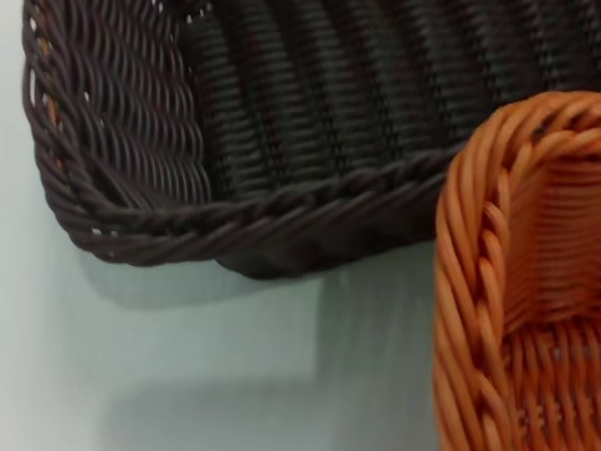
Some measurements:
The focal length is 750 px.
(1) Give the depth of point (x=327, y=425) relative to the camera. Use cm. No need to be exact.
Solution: Point (x=327, y=425) sits about 31 centimetres away.
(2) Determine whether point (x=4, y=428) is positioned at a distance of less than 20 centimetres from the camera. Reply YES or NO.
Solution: NO
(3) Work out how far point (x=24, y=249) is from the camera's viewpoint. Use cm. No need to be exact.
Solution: About 36 centimetres from the camera.
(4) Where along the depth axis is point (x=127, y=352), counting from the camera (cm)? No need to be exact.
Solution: It's roughly 33 centimetres from the lens.
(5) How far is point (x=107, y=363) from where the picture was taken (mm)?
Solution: Looks like 333 millimetres.
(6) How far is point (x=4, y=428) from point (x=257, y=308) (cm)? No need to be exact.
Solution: 12 centimetres or so.
